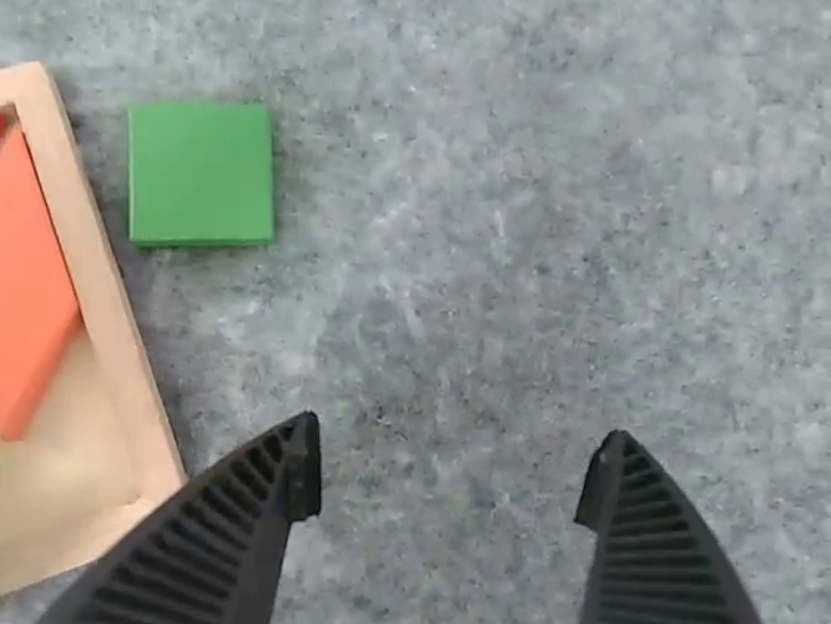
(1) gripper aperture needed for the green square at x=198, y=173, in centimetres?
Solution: 3.6 cm.
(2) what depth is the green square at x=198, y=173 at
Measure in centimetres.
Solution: 16.9 cm.
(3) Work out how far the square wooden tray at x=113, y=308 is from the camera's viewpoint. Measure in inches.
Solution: 6.4 in.
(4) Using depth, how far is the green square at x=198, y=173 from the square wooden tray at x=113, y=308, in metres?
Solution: 0.040 m.
